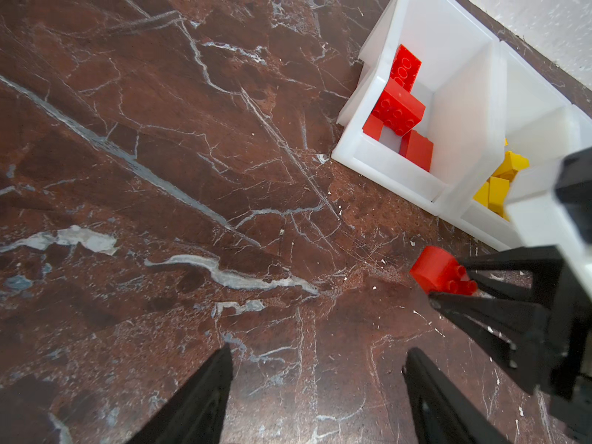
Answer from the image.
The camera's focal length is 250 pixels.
Looking at the red plastic brick near (399, 108) and the yellow brick near (498, 184), the one closer to the robot's fingers is the red plastic brick.
